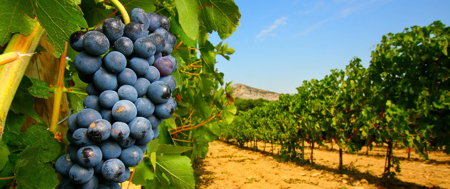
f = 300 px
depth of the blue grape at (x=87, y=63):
6.3 in
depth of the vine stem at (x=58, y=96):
8.2 in
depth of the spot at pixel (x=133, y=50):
6.7 in
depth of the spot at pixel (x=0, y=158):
7.3 in
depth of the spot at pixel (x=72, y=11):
6.1 in
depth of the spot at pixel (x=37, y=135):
7.8 in
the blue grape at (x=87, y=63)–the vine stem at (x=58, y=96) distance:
2.5 in
